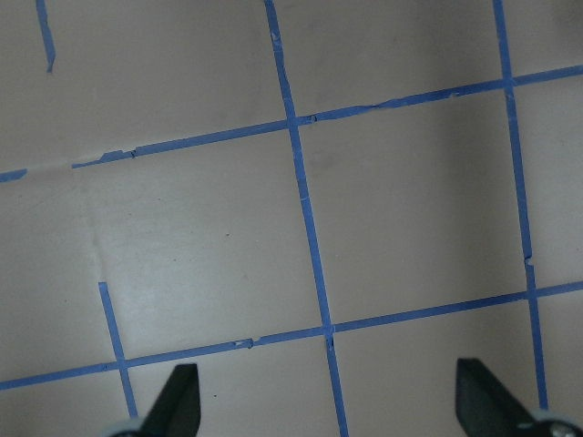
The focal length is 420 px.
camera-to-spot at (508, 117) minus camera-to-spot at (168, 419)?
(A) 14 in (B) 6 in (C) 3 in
A
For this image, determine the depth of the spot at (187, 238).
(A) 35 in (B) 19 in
B
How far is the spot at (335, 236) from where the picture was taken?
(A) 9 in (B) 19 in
B
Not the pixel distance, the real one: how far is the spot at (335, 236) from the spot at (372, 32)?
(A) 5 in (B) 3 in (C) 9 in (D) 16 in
C
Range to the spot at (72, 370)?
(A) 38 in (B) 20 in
B
